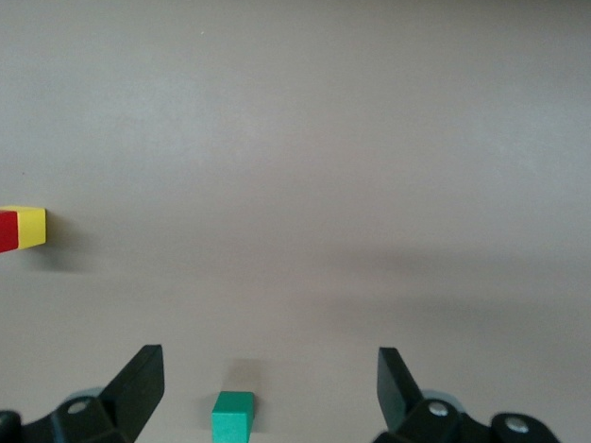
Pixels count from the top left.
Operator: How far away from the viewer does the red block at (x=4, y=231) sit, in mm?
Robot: 445 mm
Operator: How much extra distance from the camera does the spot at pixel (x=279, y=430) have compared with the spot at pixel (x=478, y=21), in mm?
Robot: 85 mm
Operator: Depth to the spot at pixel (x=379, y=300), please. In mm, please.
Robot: 512 mm
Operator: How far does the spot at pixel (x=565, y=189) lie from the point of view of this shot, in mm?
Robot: 481 mm
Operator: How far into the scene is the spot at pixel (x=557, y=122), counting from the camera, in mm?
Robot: 471 mm
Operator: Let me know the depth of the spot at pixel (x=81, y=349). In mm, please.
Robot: 540 mm
